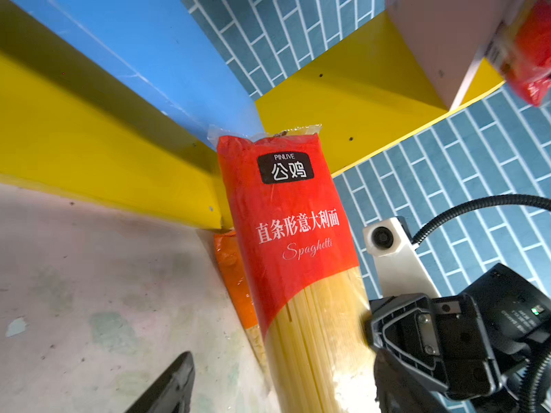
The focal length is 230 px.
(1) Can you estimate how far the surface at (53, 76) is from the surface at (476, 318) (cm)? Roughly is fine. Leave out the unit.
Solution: 44
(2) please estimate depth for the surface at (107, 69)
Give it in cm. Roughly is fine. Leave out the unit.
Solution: 14
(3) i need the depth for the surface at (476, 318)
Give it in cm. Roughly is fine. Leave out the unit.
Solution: 16
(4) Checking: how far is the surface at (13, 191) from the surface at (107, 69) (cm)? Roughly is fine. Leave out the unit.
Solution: 14
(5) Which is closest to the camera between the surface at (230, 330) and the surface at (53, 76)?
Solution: surface at (53, 76)
